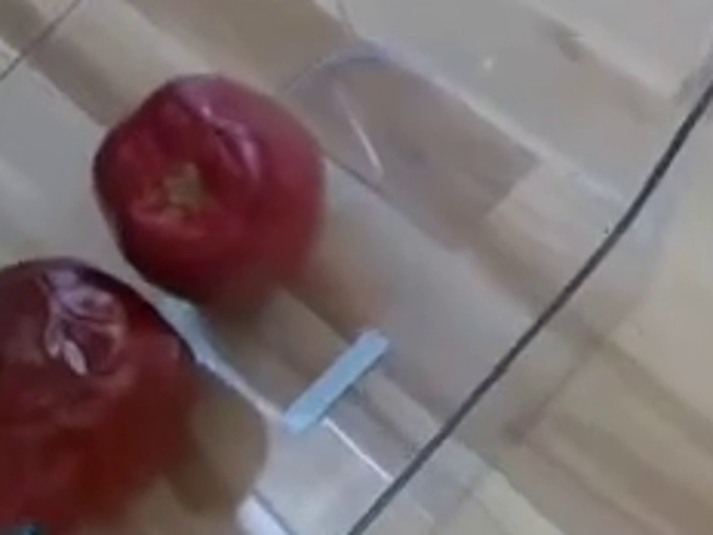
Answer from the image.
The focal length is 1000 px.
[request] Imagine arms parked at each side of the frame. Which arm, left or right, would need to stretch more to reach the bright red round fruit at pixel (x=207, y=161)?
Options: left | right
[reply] right
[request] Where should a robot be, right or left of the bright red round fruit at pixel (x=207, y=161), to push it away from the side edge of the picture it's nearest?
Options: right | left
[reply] left
